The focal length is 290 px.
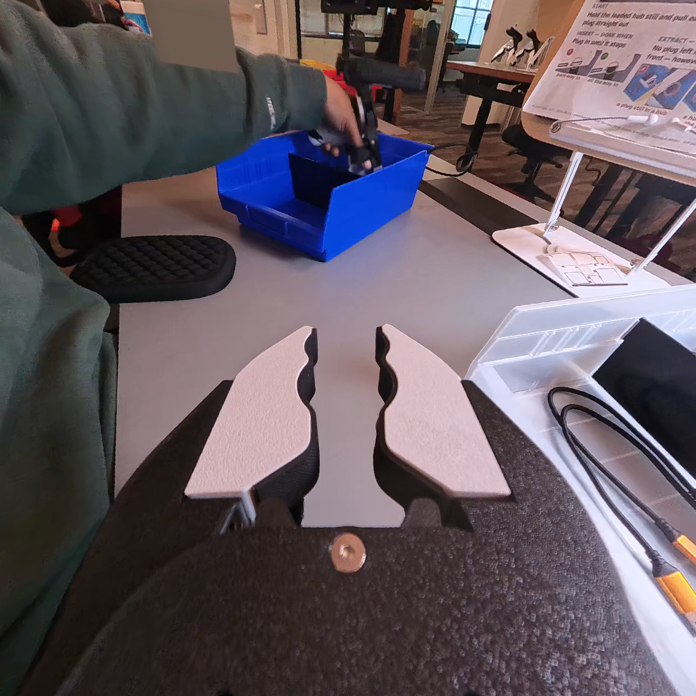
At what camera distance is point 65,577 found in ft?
0.557

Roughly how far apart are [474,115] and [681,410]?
5.800 metres

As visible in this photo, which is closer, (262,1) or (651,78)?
(651,78)

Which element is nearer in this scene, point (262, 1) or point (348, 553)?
point (348, 553)

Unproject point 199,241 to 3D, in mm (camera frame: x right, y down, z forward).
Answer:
(-203, -146, 399)

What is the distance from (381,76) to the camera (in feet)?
1.361

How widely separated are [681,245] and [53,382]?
3461 mm

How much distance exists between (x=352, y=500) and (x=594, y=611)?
0.596 ft

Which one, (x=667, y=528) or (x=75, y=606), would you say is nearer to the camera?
(x=75, y=606)

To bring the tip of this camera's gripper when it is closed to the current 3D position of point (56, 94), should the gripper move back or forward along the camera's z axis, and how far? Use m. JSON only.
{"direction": "forward", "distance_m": 0.111}

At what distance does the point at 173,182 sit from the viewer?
57.7cm

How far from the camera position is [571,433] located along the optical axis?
24.9 centimetres

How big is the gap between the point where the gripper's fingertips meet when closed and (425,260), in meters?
0.341

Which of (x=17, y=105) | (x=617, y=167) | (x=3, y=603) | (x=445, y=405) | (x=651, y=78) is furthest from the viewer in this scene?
(x=617, y=167)

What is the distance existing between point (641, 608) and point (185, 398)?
33.9cm

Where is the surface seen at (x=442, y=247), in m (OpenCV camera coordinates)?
(0.153, -0.163, 0.472)

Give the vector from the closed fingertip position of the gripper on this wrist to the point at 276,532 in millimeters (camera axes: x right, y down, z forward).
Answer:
(-12, 41, -92)

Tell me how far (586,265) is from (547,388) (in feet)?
0.880

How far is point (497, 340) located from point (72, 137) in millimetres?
425

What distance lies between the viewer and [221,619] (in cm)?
4.2

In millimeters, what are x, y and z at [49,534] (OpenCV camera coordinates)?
(-165, 103, 162)

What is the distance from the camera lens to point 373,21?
4590 mm

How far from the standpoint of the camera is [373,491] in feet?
0.707

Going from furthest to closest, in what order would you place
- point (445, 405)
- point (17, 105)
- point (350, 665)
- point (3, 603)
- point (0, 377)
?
1. point (17, 105)
2. point (0, 377)
3. point (3, 603)
4. point (445, 405)
5. point (350, 665)

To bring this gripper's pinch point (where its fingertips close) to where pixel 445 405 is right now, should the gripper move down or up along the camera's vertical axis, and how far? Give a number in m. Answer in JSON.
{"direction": "down", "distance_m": 0.025}

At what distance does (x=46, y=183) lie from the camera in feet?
0.939

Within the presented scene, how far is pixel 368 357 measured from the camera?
30.3cm
